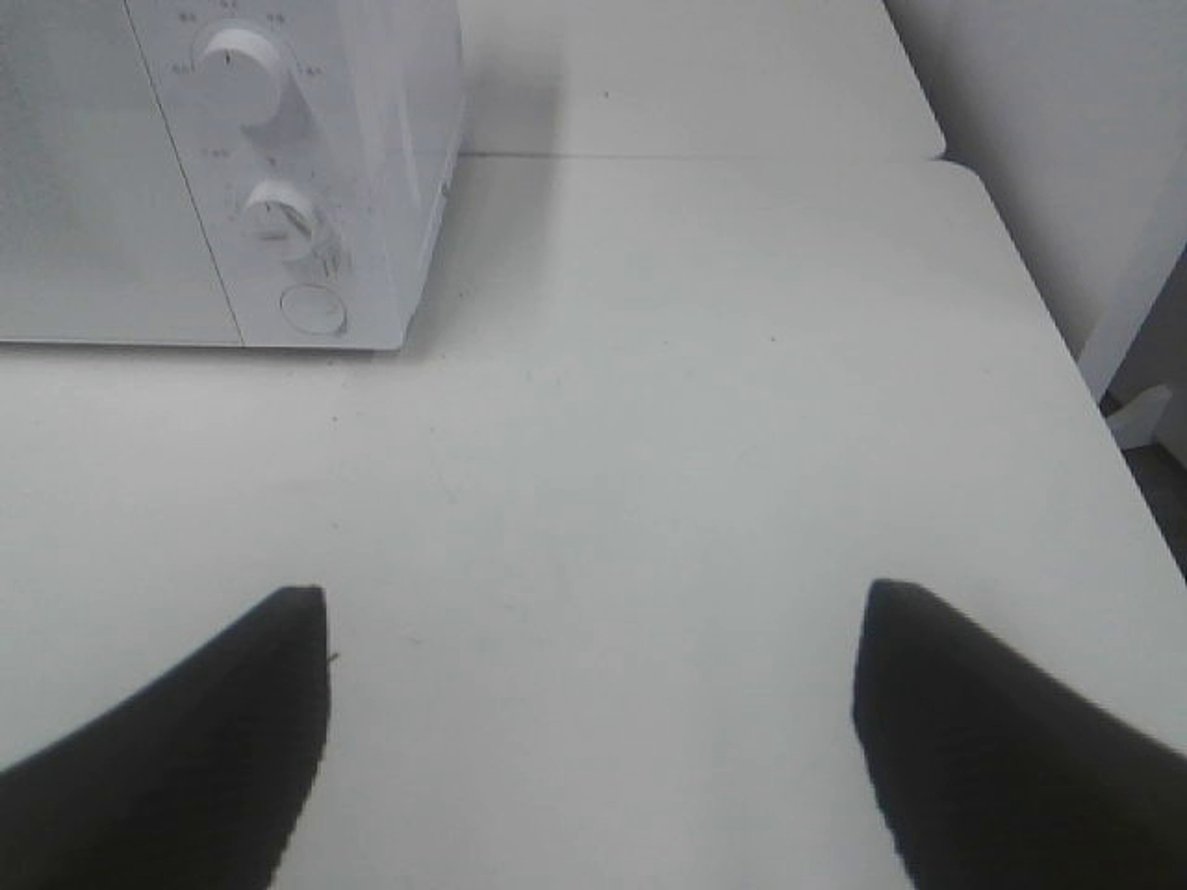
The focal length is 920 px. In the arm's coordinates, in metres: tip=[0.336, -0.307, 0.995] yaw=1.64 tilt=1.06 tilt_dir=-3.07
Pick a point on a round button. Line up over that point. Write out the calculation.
Round button: pixel (310, 306)
Going straight down, the gripper lands: below the image
Offset right in the image ≈ -0.151 m
Offset up in the image ≈ 0.324 m
Image right, in the arm's axes = (cos(yaw), sin(yaw)) = (cos(1.64), sin(1.64)) = (-0.069, 0.998)
Image up, in the arm's axes = (-sin(yaw), cos(yaw)) = (-0.998, -0.069)
Move = offset right · image right + offset up · image up = -0.151 · (-0.069, 0.998) + 0.324 · (-0.998, -0.069) = (-0.313, -0.173) m
Target = tip + move = (0.336, -0.307) + (-0.313, -0.173) = (0.023, -0.480) m
Distance to move = √((-0.313)² + (-0.173)²) = 0.358 m
Already lined up (within 0.02 m)? 0.358 ≥ 0.02, so no
